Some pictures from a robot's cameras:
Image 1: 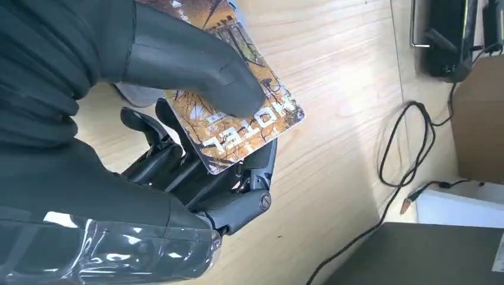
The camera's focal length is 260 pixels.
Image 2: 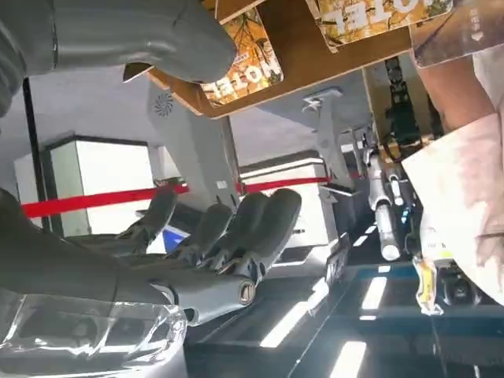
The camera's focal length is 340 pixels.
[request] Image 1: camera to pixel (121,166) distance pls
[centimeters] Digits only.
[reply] 20.4
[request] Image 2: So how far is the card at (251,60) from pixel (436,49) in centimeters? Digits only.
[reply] 9.8
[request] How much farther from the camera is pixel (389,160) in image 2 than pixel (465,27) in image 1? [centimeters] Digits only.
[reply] 162.4
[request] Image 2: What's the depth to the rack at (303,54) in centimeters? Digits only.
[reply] 20.6
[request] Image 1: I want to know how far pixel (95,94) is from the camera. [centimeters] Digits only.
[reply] 18.6
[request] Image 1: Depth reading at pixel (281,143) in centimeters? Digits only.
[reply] 30.0
